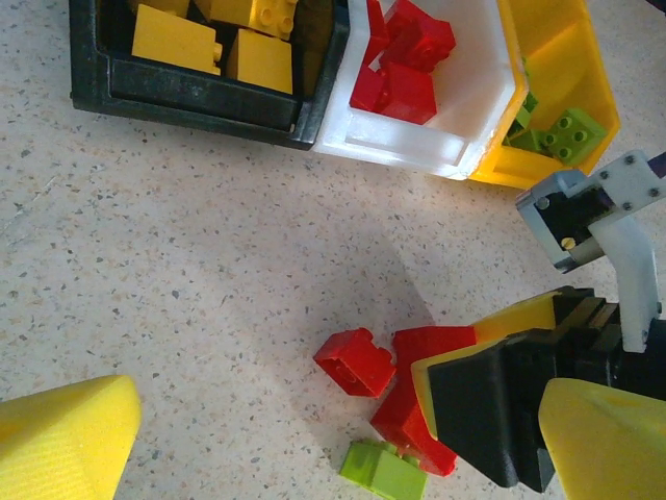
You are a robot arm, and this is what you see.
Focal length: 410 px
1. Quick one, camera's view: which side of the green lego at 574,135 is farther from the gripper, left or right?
right
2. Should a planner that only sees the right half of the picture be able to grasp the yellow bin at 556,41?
yes
